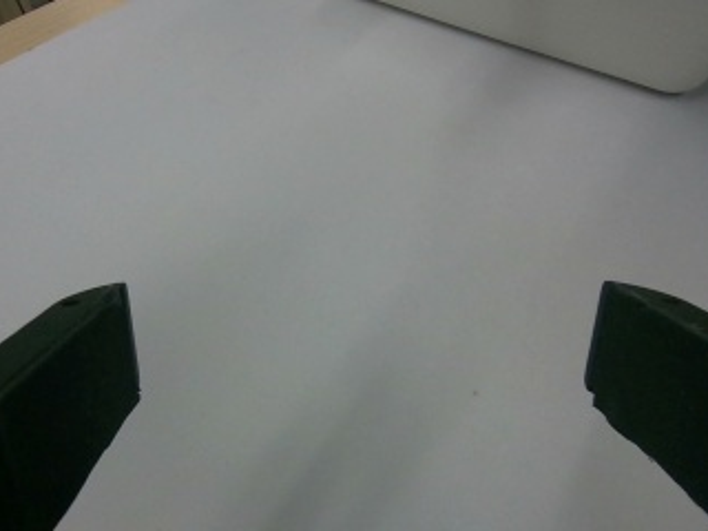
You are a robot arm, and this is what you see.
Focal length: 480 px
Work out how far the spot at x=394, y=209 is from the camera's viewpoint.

From the lens, the spot at x=394, y=209 is about 24.2 cm away.

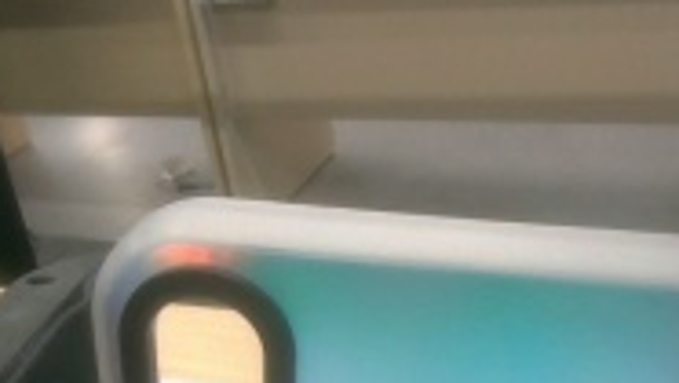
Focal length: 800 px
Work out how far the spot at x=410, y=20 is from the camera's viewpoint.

From the lens, the spot at x=410, y=20 is about 159.0 cm away.

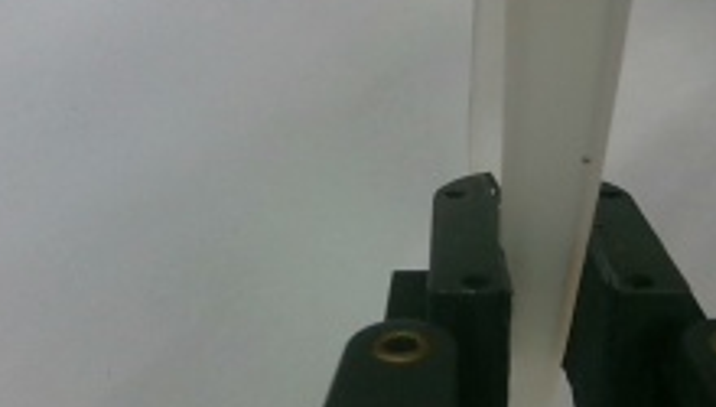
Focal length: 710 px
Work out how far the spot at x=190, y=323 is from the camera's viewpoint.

From the lens, the spot at x=190, y=323 is about 18.6 cm away.

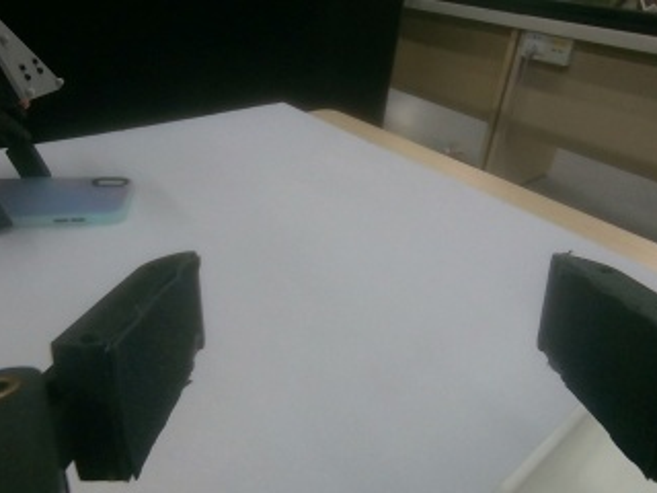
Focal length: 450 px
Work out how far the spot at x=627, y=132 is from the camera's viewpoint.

From the lens, the spot at x=627, y=132 is about 142.5 cm away.

